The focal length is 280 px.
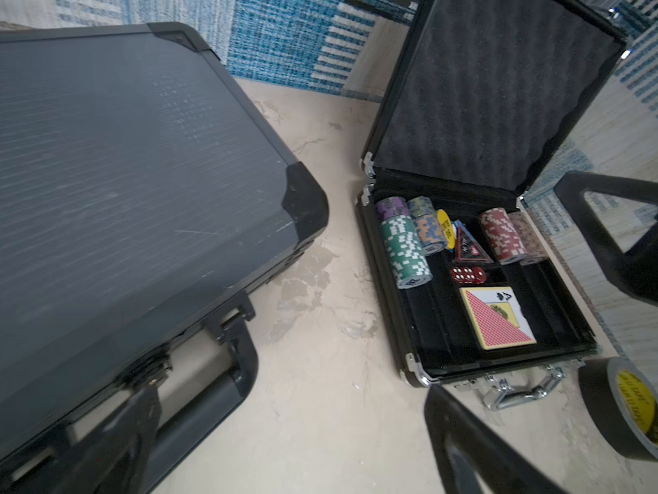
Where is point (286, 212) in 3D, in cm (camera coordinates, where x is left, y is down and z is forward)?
(2.8, -2.1, 17.4)

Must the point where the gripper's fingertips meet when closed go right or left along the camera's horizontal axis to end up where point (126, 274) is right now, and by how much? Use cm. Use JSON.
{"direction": "left", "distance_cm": 8.3}

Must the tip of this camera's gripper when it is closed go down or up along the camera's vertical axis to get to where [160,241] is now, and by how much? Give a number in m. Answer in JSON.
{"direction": "up", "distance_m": 0.051}

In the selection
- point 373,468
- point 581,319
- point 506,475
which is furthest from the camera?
point 581,319

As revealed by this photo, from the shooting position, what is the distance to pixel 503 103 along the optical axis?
362 millimetres

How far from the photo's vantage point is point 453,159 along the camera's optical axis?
38.3 cm

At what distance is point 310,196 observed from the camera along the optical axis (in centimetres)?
18.9

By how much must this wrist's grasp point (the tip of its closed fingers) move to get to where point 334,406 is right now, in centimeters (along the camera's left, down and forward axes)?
(-1.6, 8.0, 14.8)

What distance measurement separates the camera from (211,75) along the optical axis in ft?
0.64

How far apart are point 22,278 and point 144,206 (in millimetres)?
57

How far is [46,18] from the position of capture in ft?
0.85

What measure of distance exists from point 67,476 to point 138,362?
0.272 feet

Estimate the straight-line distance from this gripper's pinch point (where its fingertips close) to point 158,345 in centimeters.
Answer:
8.1

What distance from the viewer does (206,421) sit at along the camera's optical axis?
0.18 meters

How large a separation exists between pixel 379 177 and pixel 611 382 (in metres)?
0.36

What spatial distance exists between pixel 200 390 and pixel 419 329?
8.66 inches

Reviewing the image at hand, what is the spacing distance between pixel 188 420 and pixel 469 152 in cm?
41.4

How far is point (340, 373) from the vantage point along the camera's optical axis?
25.7 centimetres

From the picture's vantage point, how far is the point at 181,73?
18.2cm

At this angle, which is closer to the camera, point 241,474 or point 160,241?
point 160,241

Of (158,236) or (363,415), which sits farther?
(363,415)

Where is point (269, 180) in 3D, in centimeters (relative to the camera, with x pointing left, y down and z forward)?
(4.1, -4.1, 17.8)

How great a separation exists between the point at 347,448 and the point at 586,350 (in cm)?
32.7

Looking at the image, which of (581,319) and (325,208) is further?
(581,319)

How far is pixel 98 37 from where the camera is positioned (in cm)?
16.1

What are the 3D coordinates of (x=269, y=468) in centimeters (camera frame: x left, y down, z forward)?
(4.5, 15.2, 20.1)

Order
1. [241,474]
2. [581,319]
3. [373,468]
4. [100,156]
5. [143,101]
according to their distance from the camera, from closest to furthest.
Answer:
[100,156] < [143,101] < [241,474] < [373,468] < [581,319]
